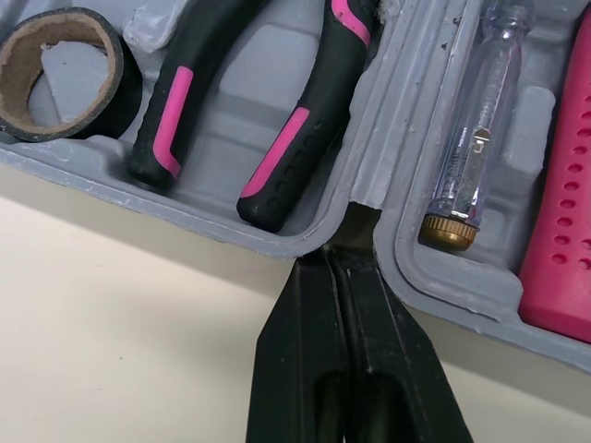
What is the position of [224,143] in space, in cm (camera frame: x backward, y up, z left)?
(-10.6, 2.3, 2.1)

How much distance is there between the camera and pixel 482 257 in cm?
9.9

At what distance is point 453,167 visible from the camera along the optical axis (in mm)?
94

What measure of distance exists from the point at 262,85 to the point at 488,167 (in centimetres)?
6.7

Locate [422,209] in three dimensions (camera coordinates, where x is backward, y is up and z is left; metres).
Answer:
(-0.085, 0.003, -0.029)

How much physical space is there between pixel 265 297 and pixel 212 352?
0.071 ft

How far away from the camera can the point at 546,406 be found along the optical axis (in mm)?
92

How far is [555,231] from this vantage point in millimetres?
87

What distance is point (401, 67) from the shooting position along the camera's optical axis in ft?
0.313

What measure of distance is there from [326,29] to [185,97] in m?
0.044

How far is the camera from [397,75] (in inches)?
3.73

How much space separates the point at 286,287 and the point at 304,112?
0.152 ft

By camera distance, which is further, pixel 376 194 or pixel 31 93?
pixel 31 93

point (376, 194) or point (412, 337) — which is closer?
point (412, 337)

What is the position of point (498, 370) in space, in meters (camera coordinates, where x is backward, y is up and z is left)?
(-0.094, -0.039, -0.052)

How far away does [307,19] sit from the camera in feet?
0.361

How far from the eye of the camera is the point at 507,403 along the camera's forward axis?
0.093 m

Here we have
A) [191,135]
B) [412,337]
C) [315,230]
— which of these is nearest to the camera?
[412,337]

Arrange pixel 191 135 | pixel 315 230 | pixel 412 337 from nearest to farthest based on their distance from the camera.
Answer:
pixel 412 337 < pixel 315 230 < pixel 191 135

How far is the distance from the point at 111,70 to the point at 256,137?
48 millimetres

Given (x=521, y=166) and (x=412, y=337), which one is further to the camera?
(x=521, y=166)

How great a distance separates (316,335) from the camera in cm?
6.2
